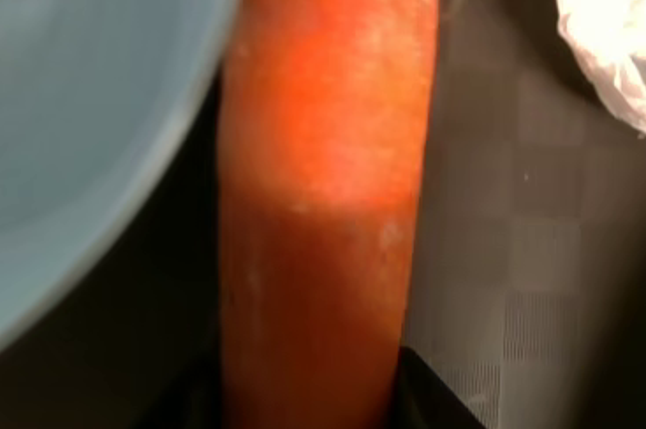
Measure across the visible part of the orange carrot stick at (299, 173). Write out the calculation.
Physical span ≈ 2.7 cm
Opposite edges: (219, 165), (419, 187)
Span in the image = √((419 - 219)² + (187 - 165)²) = 201 px
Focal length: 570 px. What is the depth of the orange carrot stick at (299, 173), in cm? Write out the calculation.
Distance = focal length × physical span / span in the image = 570 × 2.7 / 201 = 7.7 cm
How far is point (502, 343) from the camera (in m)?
0.097
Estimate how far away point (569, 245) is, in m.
0.097
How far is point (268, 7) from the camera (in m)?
0.073
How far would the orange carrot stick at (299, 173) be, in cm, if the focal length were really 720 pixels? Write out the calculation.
Distance = focal length × physical span / span in the image = 720 × 2.7 / 201 = 9.7 cm
